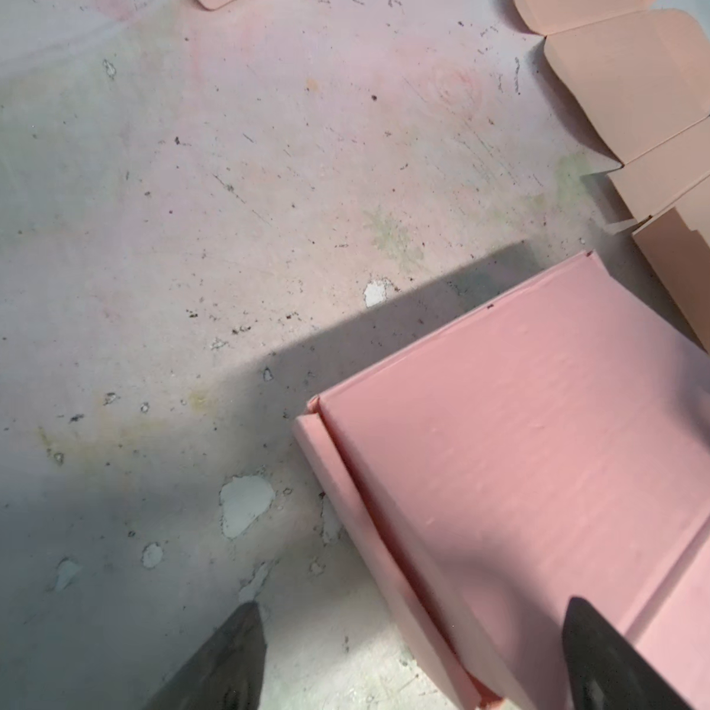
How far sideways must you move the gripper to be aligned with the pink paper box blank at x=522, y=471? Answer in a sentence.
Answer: With respect to the gripper tips, the lateral displacement of the pink paper box blank at x=522, y=471 is 3.5 cm to the right.
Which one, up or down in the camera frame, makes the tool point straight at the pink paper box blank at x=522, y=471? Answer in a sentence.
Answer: In image space, the end effector points at the pink paper box blank at x=522, y=471 after moving up.
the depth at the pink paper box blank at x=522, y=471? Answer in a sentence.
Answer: The distance from the camera to the pink paper box blank at x=522, y=471 is 12.1 cm.
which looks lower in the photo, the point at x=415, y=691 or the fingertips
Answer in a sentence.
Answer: The point at x=415, y=691 is lower in the photo.
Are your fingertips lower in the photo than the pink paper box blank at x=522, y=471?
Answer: Yes.
